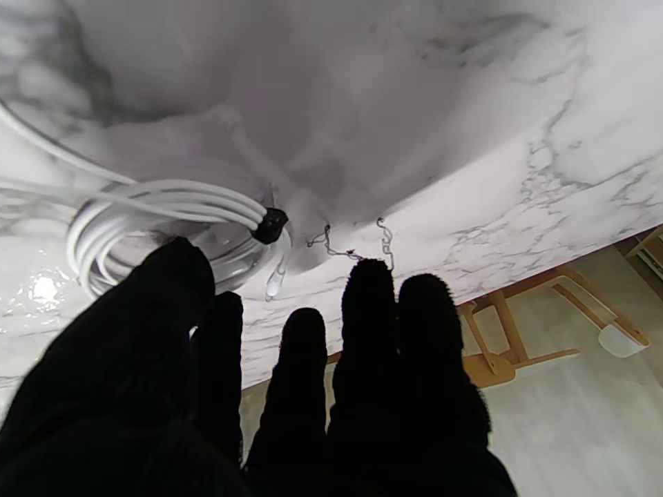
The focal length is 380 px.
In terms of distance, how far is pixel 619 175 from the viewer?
0.21 m

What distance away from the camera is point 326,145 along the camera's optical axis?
98mm

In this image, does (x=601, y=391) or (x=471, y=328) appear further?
(x=471, y=328)

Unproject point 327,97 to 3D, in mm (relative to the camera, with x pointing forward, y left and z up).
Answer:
(83, 1, 32)

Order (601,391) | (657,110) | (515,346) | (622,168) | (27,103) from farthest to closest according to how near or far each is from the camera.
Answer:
(515,346), (601,391), (622,168), (657,110), (27,103)

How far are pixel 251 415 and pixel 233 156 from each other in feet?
2.74

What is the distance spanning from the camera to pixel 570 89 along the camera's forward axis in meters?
0.12

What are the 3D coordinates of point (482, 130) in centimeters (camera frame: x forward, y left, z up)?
(12.0, -4.4, 3.5)

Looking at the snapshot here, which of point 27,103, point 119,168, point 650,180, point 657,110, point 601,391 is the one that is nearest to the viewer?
point 27,103

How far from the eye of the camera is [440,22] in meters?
0.08

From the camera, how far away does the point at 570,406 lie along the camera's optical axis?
23.36 inches

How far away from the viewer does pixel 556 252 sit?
0.35 meters

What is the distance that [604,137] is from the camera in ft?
0.51

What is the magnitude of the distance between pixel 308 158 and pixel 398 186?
43mm

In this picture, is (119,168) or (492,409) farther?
(492,409)

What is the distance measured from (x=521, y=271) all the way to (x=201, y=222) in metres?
0.36

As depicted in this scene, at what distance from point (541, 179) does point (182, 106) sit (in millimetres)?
155

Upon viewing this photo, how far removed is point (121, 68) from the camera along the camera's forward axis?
0.06 metres

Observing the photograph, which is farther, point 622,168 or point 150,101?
point 622,168

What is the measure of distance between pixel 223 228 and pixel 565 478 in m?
0.67

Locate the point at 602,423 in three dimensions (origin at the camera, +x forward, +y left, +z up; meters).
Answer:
(0.572, -0.379, -0.248)

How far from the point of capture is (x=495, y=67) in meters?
0.10

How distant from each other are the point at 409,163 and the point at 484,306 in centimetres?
65.2
